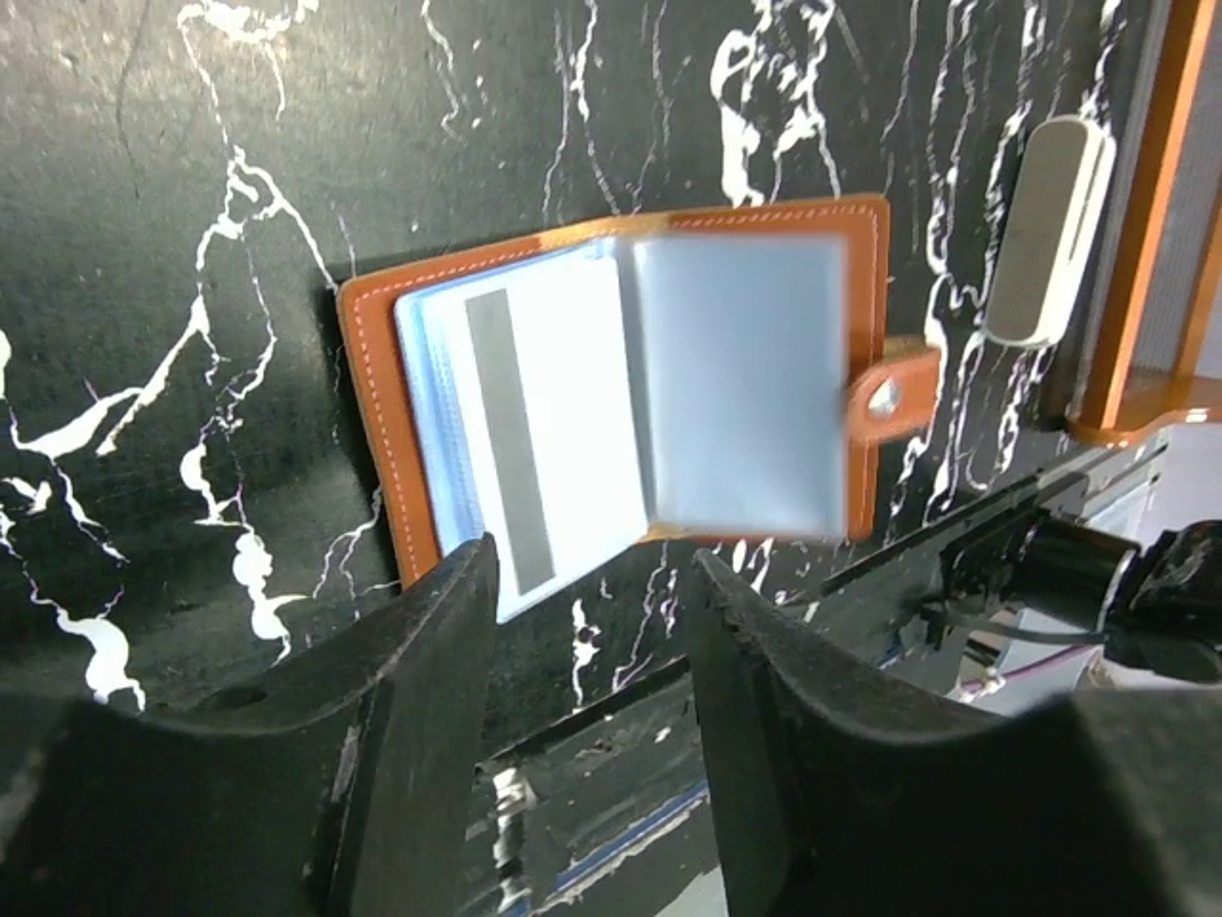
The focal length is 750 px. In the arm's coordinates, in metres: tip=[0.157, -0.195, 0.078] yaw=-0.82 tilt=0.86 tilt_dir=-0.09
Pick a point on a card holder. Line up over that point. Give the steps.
Card holder: at (715, 434)
Where the gripper would land: (452, 484)
Error right in the picture ≈ 0.072 m
Error up in the picture ≈ 0.004 m
Picture right, in the arm's axes = (cos(yaw), sin(yaw)) = (cos(-0.82), sin(-0.82)) = (0.682, -0.731)
Picture up, in the arm's axes = (-sin(yaw), cos(yaw)) = (0.731, 0.682)
Move = error right × picture right + error up × picture up = 0.072 × (0.682, -0.731) + 0.004 × (0.731, 0.682) = (0.052, -0.050) m
New position = tip + move = (0.157, -0.195) + (0.052, -0.050) = (0.209, -0.245) m
Distance to move = √(0.052² + (-0.050)²) = 0.072 m
Lined up before the move (within 0.02 m)? 0.072 ≥ 0.02, so no
